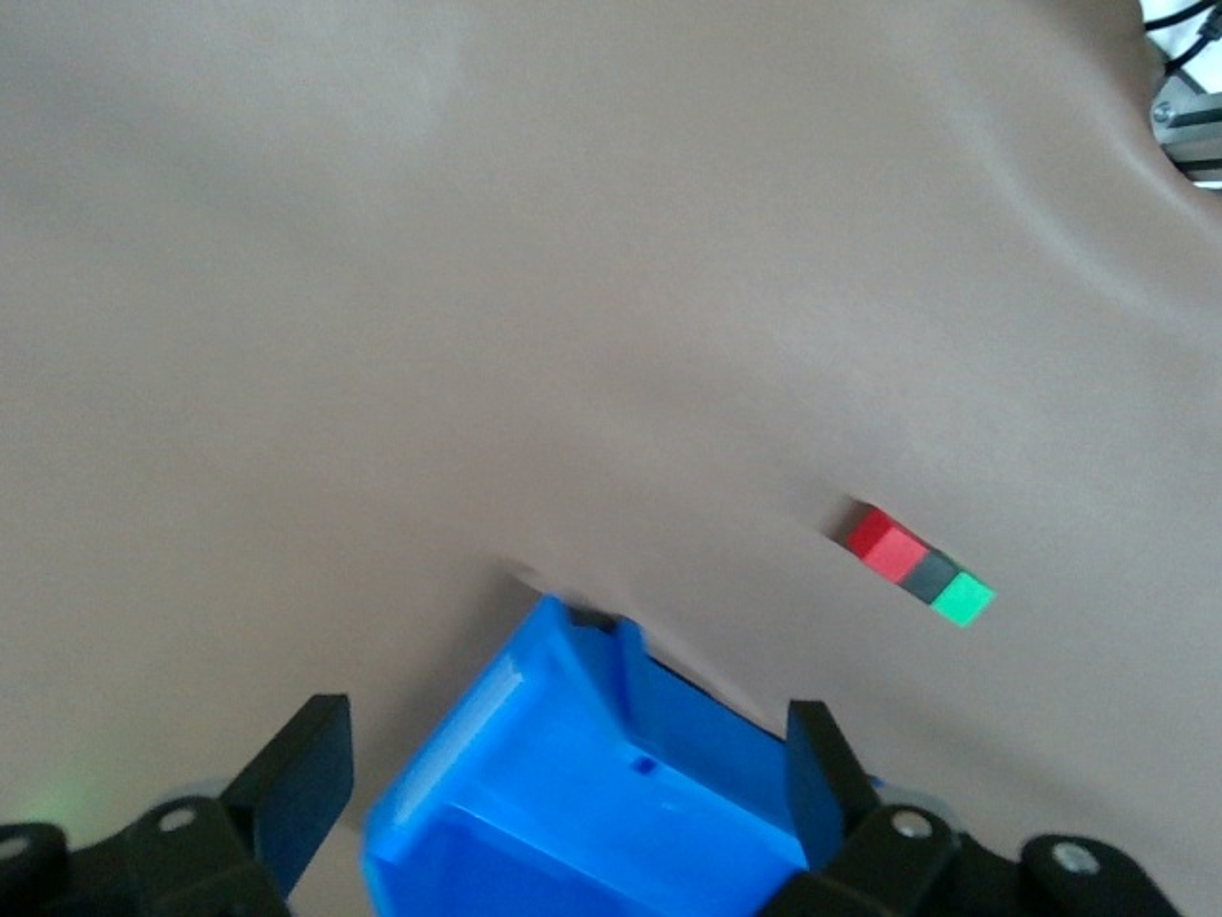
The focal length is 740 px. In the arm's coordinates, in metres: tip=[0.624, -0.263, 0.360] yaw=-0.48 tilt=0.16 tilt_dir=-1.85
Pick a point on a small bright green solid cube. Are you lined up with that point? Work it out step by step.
Small bright green solid cube: pixel (961, 602)
Spot straight below the gripper: (584, 431)
Offset right in the image ≈ 0.263 m
Offset up in the image ≈ -0.125 m
Image right, in the arm's axes = (cos(yaw), sin(yaw)) = (cos(-0.48), sin(-0.48)) = (0.887, -0.462)
Image up, in the arm's axes = (-sin(yaw), cos(yaw)) = (0.462, 0.887)
Move = offset right × image right + offset up × image up = 0.263 × (0.887, -0.462) + (-0.125) × (0.462, 0.887) = (0.176, -0.232) m
New position = tip + move = (0.624, -0.263) + (0.176, -0.232) = (0.800, -0.495) m
Distance to move = √(0.176² + (-0.232)²) = 0.291 m
Lined up (within 0.02 m)? 0.291 ≥ 0.02, so no
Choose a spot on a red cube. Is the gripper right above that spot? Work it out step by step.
Red cube: pixel (888, 549)
Spot straight below the gripper: (584, 431)
Offset right in the image ≈ 0.208 m
Offset up in the image ≈ -0.082 m
Image right, in the arm's axes = (cos(yaw), sin(yaw)) = (cos(-0.48), sin(-0.48)) = (0.887, -0.462)
Image up, in the arm's axes = (-sin(yaw), cos(yaw)) = (0.462, 0.887)
Move = offset right × image right + offset up × image up = 0.208 × (0.887, -0.462) + (-0.082) × (0.462, 0.887) = (0.147, -0.169) m
New position = tip + move = (0.624, -0.263) + (0.147, -0.169) = (0.771, -0.432) m
Distance to move = √(0.147² + (-0.169)²) = 0.224 m
Lined up (within 0.02 m)? 0.224 ≥ 0.02, so no
